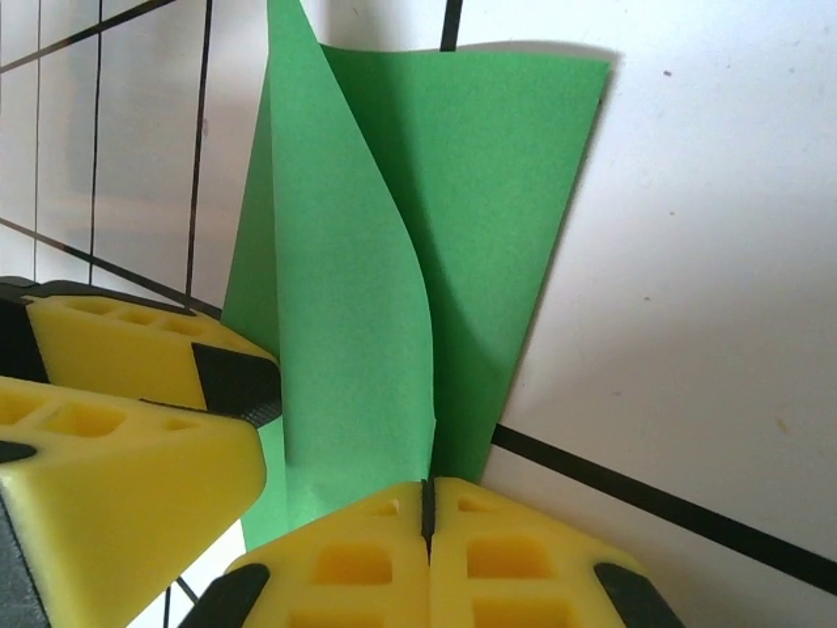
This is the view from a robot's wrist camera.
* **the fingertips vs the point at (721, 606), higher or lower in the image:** Higher.
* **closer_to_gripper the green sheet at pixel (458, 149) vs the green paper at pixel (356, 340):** The green paper.
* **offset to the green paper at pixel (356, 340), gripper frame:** Left: 1.5 cm, up: 2.2 cm and forward: 2.4 cm.
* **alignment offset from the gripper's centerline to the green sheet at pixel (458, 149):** Right: 0.5 cm and up: 5.8 cm.
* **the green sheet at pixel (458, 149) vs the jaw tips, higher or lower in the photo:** Higher.
